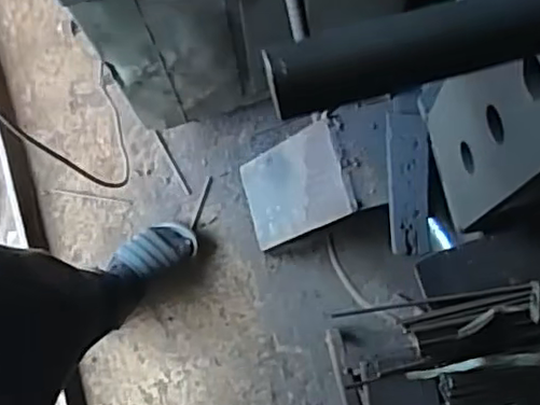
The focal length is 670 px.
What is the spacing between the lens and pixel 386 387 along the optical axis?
2.852 ft

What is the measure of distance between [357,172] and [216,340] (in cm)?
41.4

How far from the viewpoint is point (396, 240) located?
940 millimetres

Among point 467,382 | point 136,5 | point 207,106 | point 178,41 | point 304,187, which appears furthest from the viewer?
point 207,106

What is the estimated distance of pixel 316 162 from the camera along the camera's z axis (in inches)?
40.38

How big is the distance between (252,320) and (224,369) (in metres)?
0.097

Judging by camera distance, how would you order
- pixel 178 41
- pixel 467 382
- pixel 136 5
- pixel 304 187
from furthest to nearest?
1. pixel 304 187
2. pixel 178 41
3. pixel 136 5
4. pixel 467 382

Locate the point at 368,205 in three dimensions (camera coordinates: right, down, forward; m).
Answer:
(0.143, 0.004, 0.972)

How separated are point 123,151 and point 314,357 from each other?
0.519 m

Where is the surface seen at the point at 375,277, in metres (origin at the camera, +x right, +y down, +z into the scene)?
(0.181, 0.128, 1.146)

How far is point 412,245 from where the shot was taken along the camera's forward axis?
930 mm

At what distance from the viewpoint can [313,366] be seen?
1.153 m

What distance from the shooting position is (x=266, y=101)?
1.231 m

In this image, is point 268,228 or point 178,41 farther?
point 268,228

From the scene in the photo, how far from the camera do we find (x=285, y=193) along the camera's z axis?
107.0cm

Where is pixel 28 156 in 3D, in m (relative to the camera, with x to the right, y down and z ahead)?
(-0.456, -0.087, 1.287)

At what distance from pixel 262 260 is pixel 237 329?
128mm

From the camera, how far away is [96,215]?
1.248 meters

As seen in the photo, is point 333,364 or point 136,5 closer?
point 136,5

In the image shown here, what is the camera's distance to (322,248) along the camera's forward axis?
1181 mm

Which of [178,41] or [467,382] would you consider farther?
[178,41]

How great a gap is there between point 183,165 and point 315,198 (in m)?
0.338

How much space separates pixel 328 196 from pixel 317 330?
0.275 m
